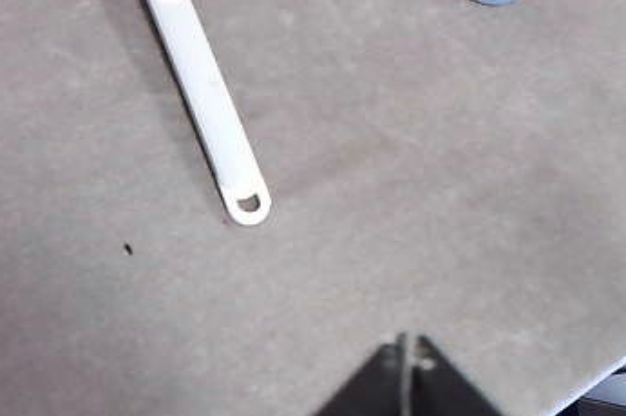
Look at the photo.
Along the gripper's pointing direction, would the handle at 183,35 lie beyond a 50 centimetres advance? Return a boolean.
False

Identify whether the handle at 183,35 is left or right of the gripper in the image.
left

